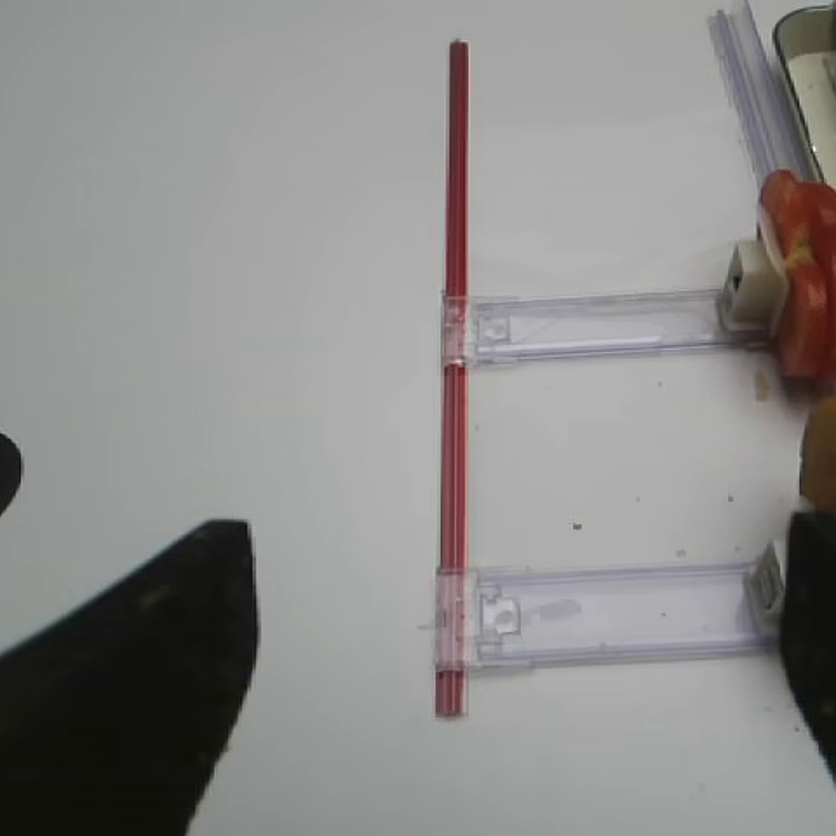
Distance from the fingertips to the red tomato slice at (803,323): 25.2 cm.
